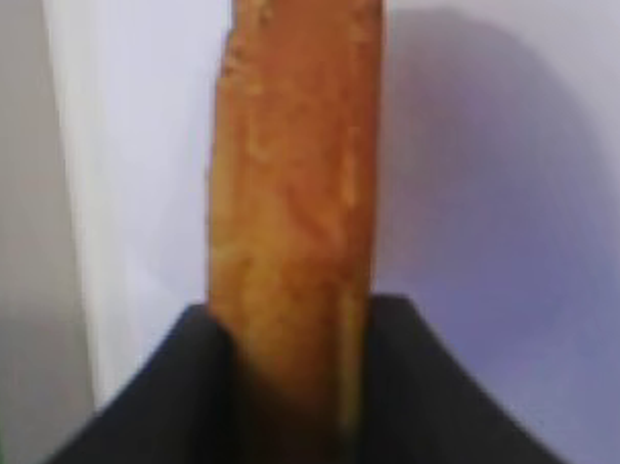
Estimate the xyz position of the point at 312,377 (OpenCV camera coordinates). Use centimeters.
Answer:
(0.0, 1.5, 10.7)

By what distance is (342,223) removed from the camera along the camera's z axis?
10.1 centimetres

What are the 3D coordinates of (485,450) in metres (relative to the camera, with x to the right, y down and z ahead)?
(0.015, 0.018, 0.085)

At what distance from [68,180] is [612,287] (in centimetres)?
11.6

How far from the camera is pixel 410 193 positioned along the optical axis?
194 millimetres

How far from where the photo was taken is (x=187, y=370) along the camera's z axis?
98 mm

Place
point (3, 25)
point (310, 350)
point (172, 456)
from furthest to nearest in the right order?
point (3, 25)
point (310, 350)
point (172, 456)

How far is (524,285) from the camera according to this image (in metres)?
0.19

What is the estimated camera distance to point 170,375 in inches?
3.84

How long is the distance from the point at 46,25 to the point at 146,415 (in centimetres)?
14.5

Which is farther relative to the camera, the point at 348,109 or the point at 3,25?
the point at 3,25

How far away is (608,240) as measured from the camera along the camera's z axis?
18.3 cm

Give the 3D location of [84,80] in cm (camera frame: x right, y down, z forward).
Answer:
(-4.8, -3.3, 21.3)

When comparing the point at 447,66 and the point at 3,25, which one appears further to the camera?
the point at 3,25

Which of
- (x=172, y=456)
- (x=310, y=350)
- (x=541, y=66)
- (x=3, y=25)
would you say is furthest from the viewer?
(x=3, y=25)

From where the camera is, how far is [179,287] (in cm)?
21.7

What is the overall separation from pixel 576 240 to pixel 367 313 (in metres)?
0.09

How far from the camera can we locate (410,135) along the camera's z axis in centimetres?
19.1

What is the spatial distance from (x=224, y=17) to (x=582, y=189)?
77mm

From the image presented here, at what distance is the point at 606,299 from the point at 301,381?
9.6 centimetres

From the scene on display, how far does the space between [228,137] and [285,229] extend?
11 mm

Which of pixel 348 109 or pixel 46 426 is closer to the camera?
pixel 348 109

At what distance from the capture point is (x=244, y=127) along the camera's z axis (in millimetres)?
100
